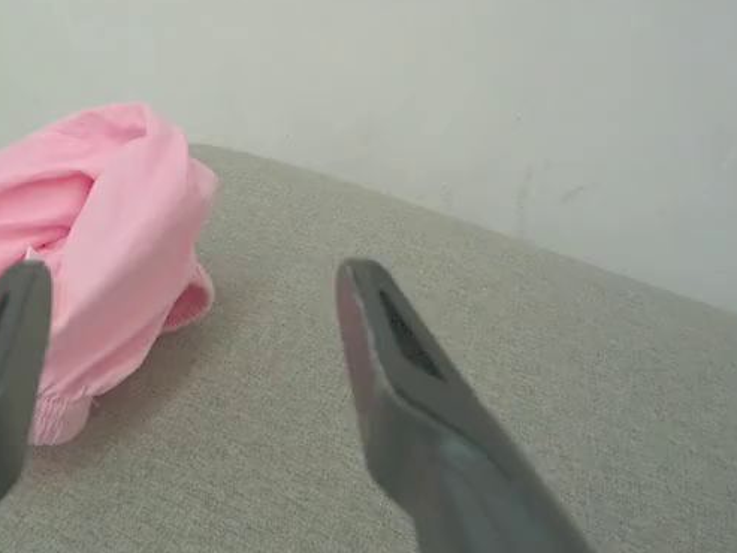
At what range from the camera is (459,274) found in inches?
16.14

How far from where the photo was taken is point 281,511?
0.866 ft

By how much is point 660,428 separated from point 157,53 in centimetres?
54.5

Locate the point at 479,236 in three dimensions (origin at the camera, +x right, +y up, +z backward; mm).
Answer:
(62, 24, -453)

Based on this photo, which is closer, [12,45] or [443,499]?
[443,499]

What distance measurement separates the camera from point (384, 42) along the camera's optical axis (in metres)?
0.61

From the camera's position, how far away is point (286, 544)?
255 mm

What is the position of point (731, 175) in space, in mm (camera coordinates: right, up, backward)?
(265, 77, -598)

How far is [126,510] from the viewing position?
0.25 m

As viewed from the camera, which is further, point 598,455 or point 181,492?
point 598,455

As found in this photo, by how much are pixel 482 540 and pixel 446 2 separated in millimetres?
569

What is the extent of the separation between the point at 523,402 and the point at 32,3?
25.12 inches

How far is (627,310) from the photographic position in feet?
1.36

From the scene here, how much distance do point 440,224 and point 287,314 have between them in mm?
140

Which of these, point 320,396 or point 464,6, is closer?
point 320,396

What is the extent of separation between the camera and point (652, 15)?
55.0cm

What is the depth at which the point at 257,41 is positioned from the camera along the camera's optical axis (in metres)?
0.65

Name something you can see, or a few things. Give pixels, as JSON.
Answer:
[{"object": "garment", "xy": [0, 262]}]
